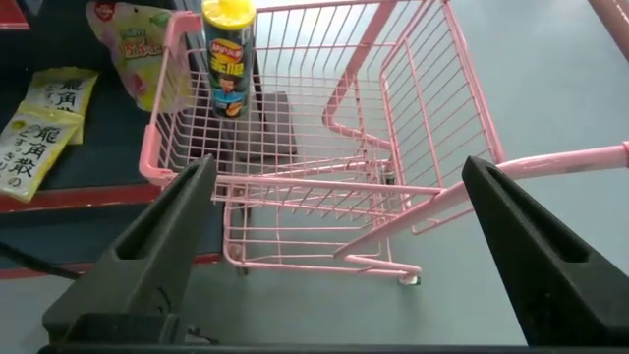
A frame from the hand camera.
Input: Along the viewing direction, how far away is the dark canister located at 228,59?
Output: 463 millimetres, roughly.
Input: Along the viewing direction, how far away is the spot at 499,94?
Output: 1481 millimetres, roughly.
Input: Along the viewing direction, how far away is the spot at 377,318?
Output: 1053 millimetres, roughly.
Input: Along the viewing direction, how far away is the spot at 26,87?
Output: 699 millimetres, roughly.
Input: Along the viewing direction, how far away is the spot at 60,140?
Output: 626 millimetres, roughly.
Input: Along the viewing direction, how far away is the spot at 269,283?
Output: 1063 millimetres, roughly.
